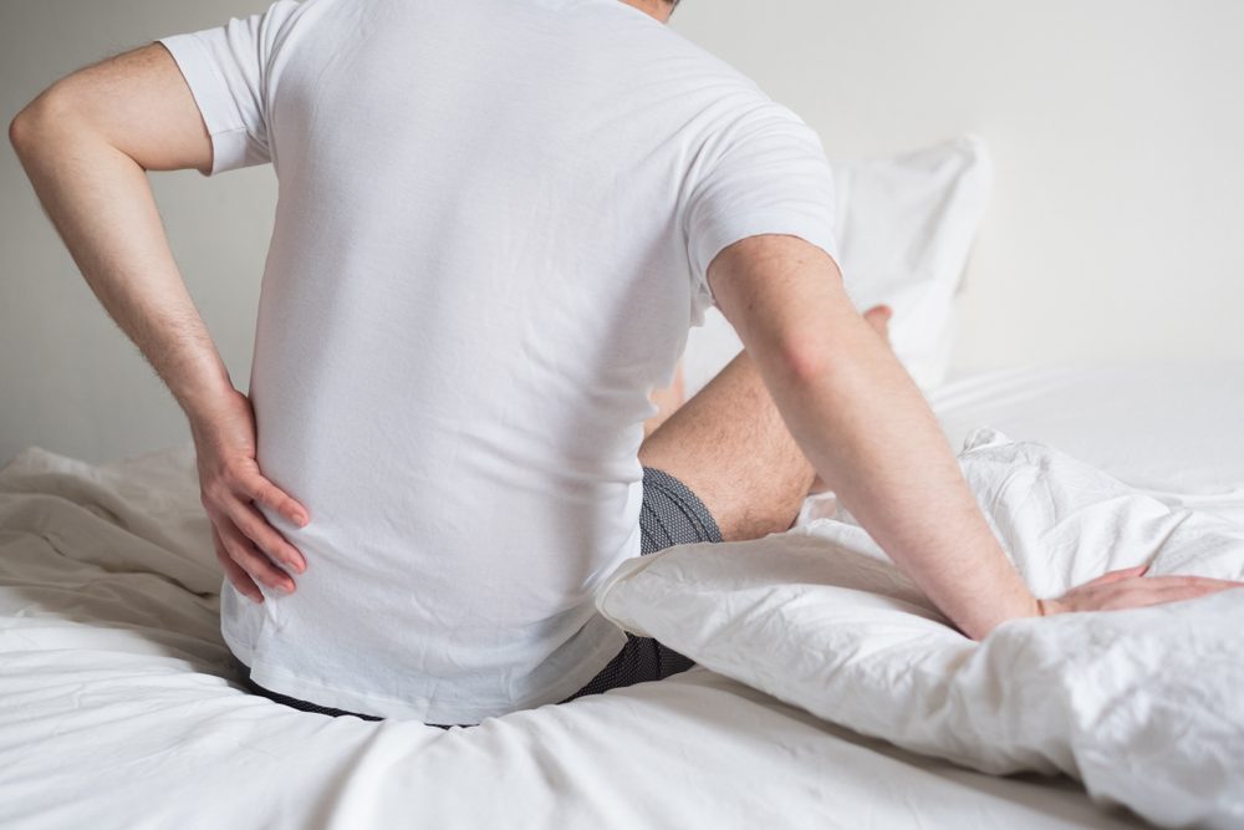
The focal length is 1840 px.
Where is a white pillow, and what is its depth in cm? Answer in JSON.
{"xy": [890, 253], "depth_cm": 234.1}
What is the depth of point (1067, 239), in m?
2.355
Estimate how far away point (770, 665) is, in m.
1.154
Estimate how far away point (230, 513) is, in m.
1.364
